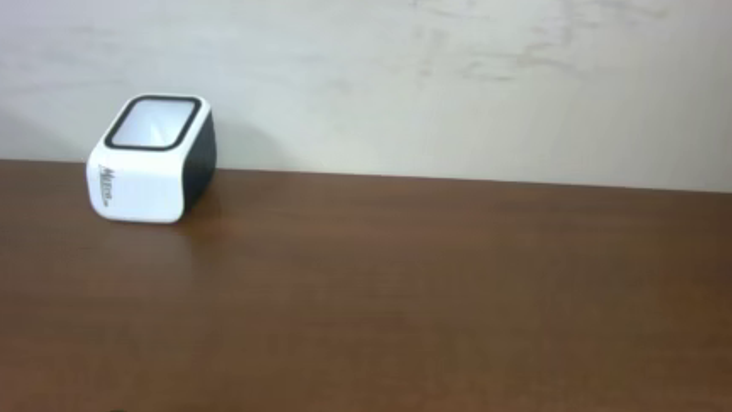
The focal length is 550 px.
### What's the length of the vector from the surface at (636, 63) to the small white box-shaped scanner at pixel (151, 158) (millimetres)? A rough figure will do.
Estimated: 487 mm.

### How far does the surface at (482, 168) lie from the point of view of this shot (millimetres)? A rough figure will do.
I'd say 630 mm.

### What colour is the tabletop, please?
Dark brown

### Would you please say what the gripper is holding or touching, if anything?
The gripper doesn't appear to be holding or touching anything in view.

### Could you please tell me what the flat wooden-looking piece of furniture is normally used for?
Putting things on

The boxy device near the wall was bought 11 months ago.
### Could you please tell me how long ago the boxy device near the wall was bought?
It was bought 11 months ago.

